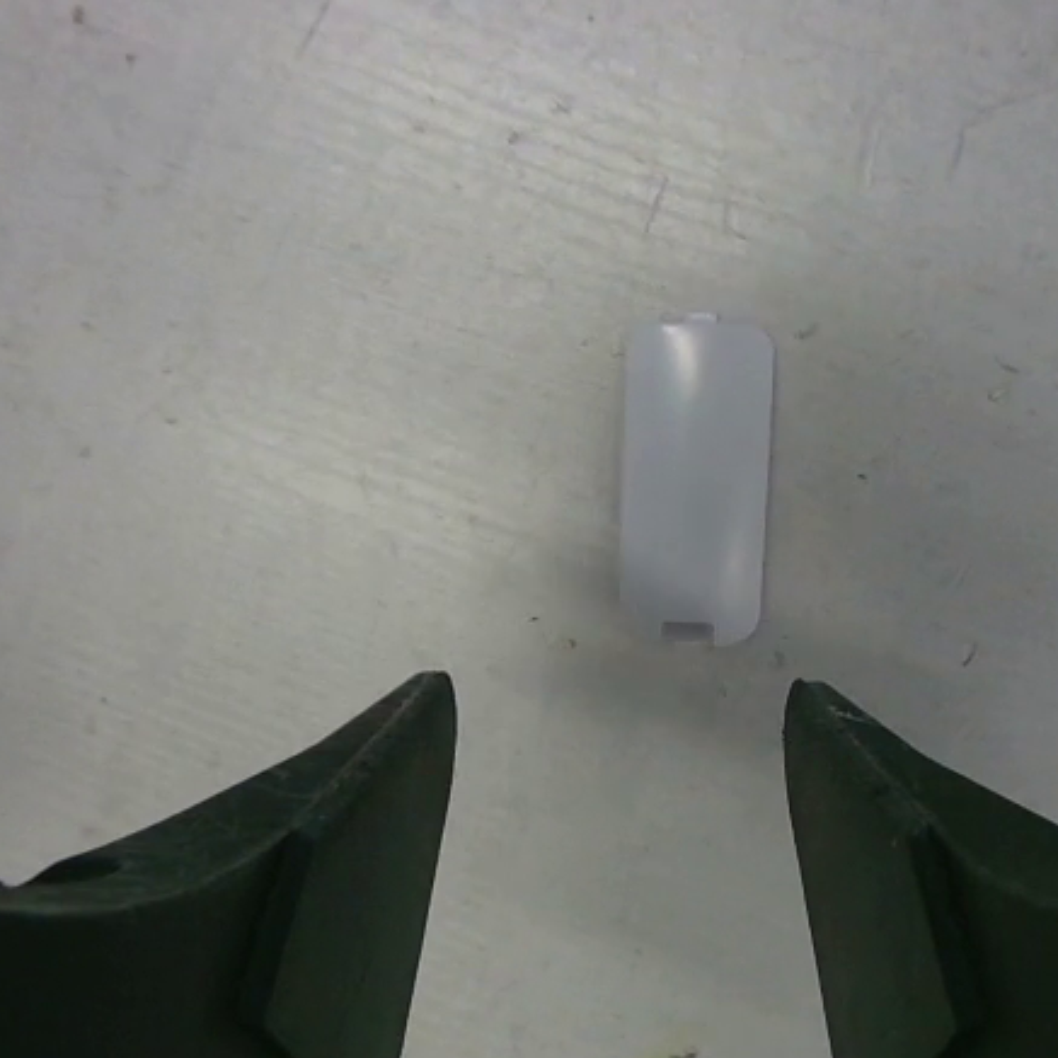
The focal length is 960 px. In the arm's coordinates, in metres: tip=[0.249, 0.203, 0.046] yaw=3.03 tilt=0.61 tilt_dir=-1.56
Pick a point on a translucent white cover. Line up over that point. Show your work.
Translucent white cover: at (696, 374)
Going straight down, the gripper lands at: (637, 613)
Offset right in the picture ≈ 0.011 m
Offset up in the picture ≈ 0.047 m
Picture right, in the arm's axes = (cos(yaw), sin(yaw)) = (cos(3.03), sin(3.03)) = (-0.994, 0.111)
Picture up, in the arm's axes = (-sin(yaw), cos(yaw)) = (-0.111, -0.994)
Move = offset right × picture right + offset up × picture up = 0.011 × (-0.994, 0.111) + 0.047 × (-0.111, -0.994) = (-0.016, -0.045) m
Goal = tip + move = (0.249, 0.203) + (-0.016, -0.045) = (0.233, 0.158) m
Length of the move = √((-0.016)² + (-0.045)²) = 0.048 m
Lined up before the move (within 0.02 m)? 0.048 ≥ 0.02, so no
